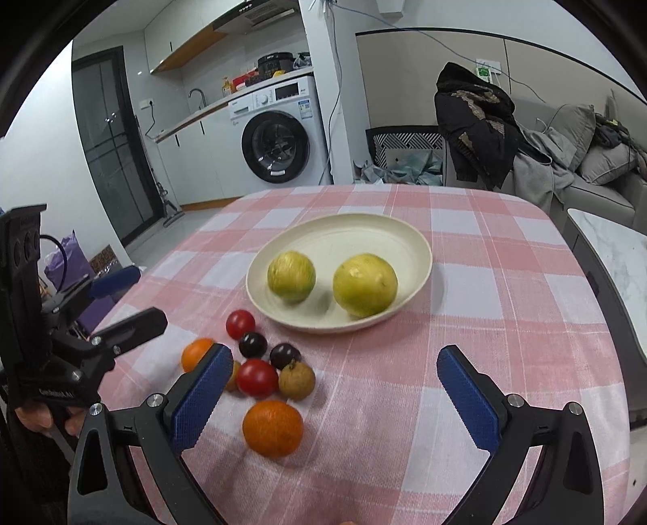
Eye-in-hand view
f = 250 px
camera range to point (x=494, y=101) (mm): 727
depth to point (x=179, y=270) (mm): 347
distance from camera to point (x=370, y=142) (mm): 1571
true distance point (x=271, y=183) to point (x=504, y=180) (mm): 1374
depth of point (x=221, y=457) (mm): 133
